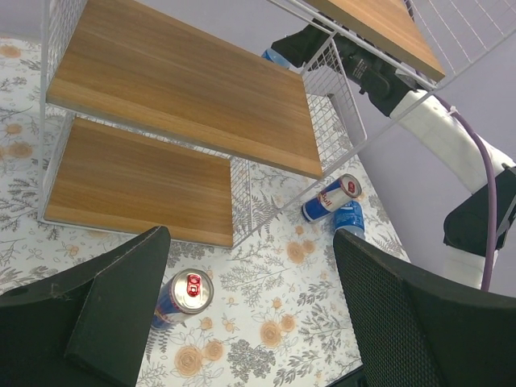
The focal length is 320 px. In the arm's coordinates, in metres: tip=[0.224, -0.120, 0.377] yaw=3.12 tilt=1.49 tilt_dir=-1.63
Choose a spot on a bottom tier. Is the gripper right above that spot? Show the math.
Bottom tier: pixel (121, 181)
Where the gripper would land: (108, 344)
Gap right in the picture ≈ -0.042 m (as if seen from straight overhead; perspective puts the point's pixel right of the landing spot)
Gap up in the picture ≈ 0.239 m
Picture right, in the arm's axes = (cos(yaw), sin(yaw)) = (cos(3.12), sin(3.12)) = (-1.000, 0.022)
Picture up, in the arm's axes = (-sin(yaw), cos(yaw)) = (-0.022, -1.000)
Move = gap right × picture right + gap up × picture up = -0.042 × (-1.000, 0.022) + 0.239 × (-0.022, -1.000) = (0.037, -0.240) m
Goal = tip + move = (0.224, -0.120) + (0.037, -0.240) = (0.261, -0.360) m
Distance to move = √(0.037² + (-0.240)²) = 0.243 m
Lined up (within 0.02 m)? 0.243 ≥ 0.02, so no
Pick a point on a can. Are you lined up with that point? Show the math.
Can: pixel (185, 296)
Where the gripper would land: (108, 344)
Gap right in the picture ≈ 0.051 m
Gap up in the picture ≈ 0.039 m
Picture right, in the arm's axes = (cos(yaw), sin(yaw)) = (cos(3.12), sin(3.12)) = (-1.000, 0.022)
Picture up, in the arm's axes = (-sin(yaw), cos(yaw)) = (-0.022, -1.000)
Move = gap right × picture right + gap up × picture up = 0.051 × (-1.000, 0.022) + 0.039 × (-0.022, -1.000) = (-0.052, -0.038) m
Goal = tip + move = (0.224, -0.120) + (-0.052, -0.038) = (0.172, -0.158) m
Distance to move = √((-0.052)² + (-0.038)²) = 0.064 m
Lined up (within 0.02 m)? 0.064 ≥ 0.02, so no
